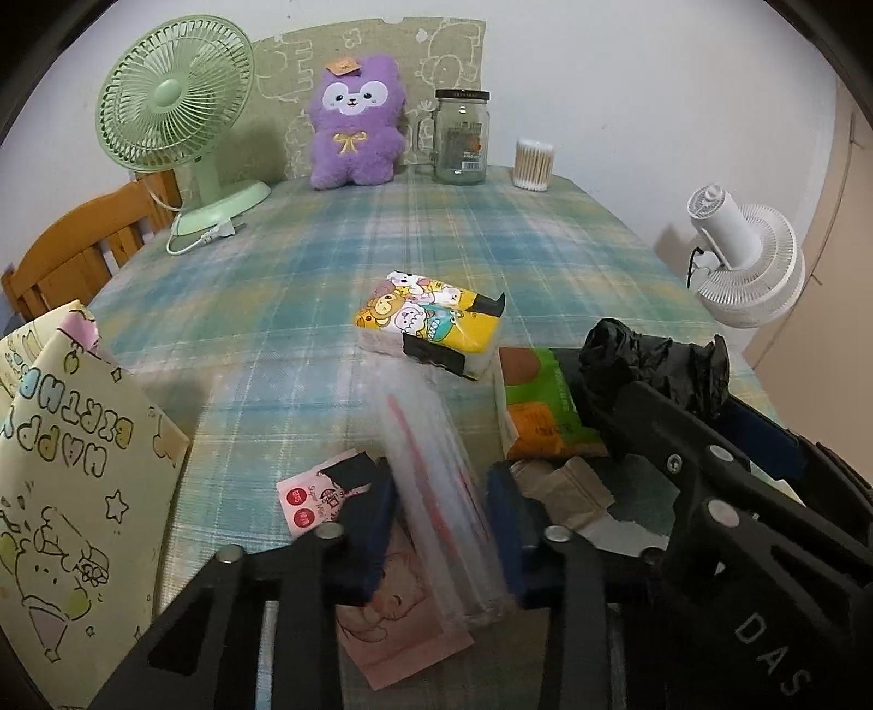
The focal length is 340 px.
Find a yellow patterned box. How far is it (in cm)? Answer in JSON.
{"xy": [425, 319], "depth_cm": 16.7}
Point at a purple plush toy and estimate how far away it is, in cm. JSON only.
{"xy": [359, 141], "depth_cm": 35.2}
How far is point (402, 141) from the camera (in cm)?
38.6
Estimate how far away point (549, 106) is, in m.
0.40
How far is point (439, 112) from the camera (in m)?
0.34
